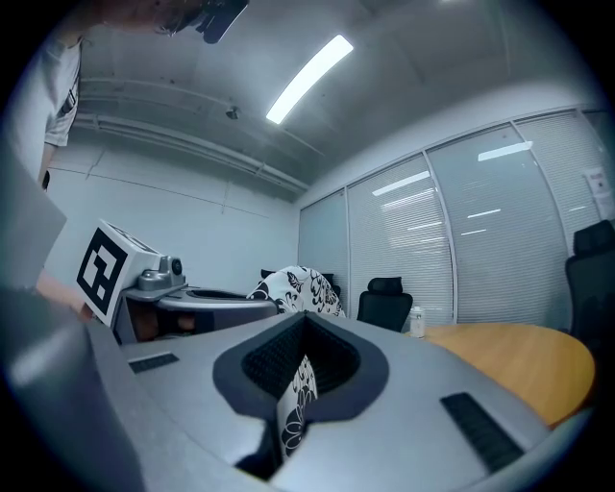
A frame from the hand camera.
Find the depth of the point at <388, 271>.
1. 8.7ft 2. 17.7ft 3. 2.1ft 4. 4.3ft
4.
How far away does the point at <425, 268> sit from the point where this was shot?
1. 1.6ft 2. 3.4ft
2.
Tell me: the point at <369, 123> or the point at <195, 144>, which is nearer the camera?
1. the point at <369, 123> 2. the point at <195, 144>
2.
